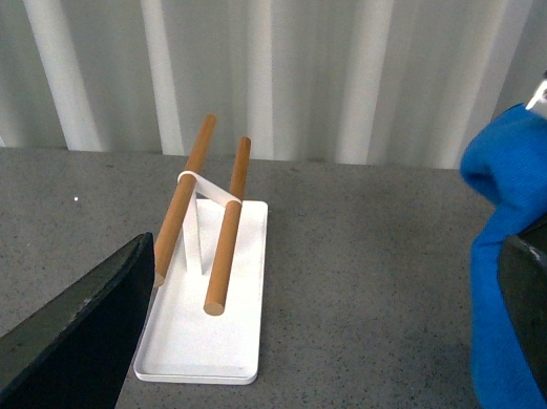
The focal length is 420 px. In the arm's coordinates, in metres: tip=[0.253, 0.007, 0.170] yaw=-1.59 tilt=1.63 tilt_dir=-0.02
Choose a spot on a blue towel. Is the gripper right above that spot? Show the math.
Blue towel: at (521, 163)
Spot straight below the gripper: below the image
Error right in the image ~ 0.132 m
Error up in the image ~ 0.137 m
Image right, in the arm's axes = (cos(yaw), sin(yaw)) = (cos(-1.59), sin(-1.59)) = (-0.019, -1.000)
Image up, in the arm's axes = (-sin(yaw), cos(yaw)) = (1.000, -0.019)
Move = error right * image right + error up * image up = 0.132 * (-0.019, -1.000) + 0.137 * (1.000, -0.019) = (0.134, -0.135) m
Target = tip + move = (0.253, 0.007) + (0.134, -0.135) = (0.387, -0.128) m
Distance to move = sqrt(0.134**2 + (-0.135)**2) = 0.190 m
Lined up (within 0.02 m)? 0.190 >= 0.02, so no
